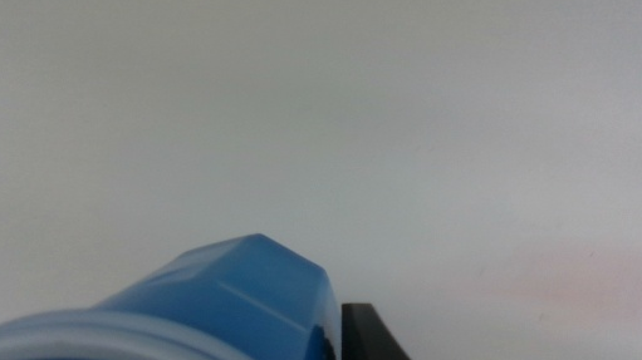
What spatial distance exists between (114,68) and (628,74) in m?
0.269

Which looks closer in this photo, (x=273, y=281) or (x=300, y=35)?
(x=273, y=281)

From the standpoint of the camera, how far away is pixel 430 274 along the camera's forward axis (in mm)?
283

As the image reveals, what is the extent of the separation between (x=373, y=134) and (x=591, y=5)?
122 mm

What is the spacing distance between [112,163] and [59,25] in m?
0.090

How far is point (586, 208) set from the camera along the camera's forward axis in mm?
275

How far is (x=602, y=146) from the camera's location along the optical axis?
0.909 ft

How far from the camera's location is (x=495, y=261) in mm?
279

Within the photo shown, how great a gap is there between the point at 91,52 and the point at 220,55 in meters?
0.078

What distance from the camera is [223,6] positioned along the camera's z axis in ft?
1.047

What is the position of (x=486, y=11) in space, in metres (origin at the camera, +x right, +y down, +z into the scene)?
(0.084, -0.085, 0.293)

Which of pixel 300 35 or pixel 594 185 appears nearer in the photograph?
pixel 594 185

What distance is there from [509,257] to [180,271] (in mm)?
165

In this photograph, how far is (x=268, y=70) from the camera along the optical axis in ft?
1.015

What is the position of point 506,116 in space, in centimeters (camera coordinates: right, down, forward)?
(9.2, -3.2, 28.6)

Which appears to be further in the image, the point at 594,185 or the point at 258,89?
the point at 258,89

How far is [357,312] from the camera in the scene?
0.135 m

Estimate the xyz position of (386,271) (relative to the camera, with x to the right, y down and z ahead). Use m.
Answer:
(0.033, 0.046, 0.287)

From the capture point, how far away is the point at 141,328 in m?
0.195

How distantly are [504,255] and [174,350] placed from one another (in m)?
0.169

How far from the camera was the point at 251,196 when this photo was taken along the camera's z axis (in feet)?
0.990
